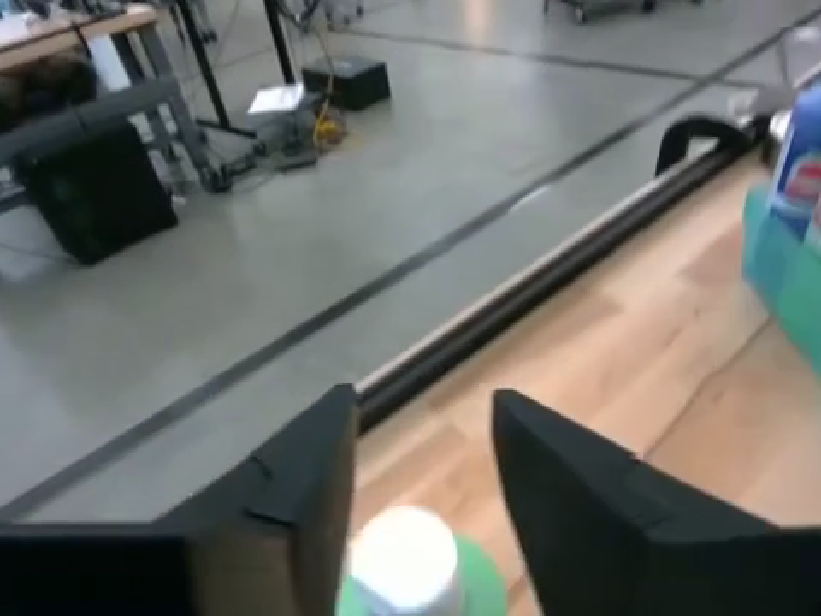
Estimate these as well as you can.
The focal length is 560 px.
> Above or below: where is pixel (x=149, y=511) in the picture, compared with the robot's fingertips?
Below
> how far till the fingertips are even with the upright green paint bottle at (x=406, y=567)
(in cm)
0.8 cm
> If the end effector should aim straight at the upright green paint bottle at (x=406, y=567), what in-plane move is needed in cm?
Left: 0.2 cm / down: 4.8 cm
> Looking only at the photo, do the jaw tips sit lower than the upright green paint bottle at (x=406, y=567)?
No
